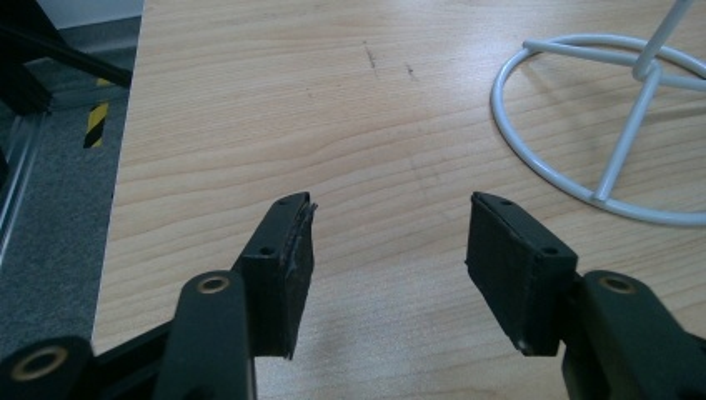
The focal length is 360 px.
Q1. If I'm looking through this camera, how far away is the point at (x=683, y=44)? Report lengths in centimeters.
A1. 22.5

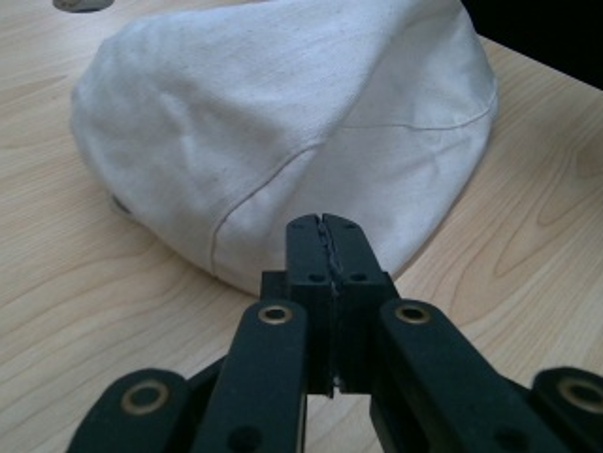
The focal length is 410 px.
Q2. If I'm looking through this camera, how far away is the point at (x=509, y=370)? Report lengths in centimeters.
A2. 17.0

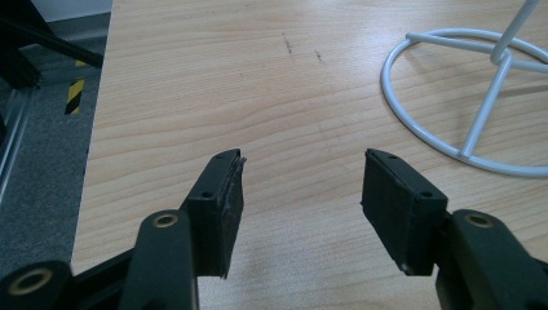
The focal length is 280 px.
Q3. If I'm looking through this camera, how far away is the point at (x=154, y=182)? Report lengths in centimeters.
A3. 16.3

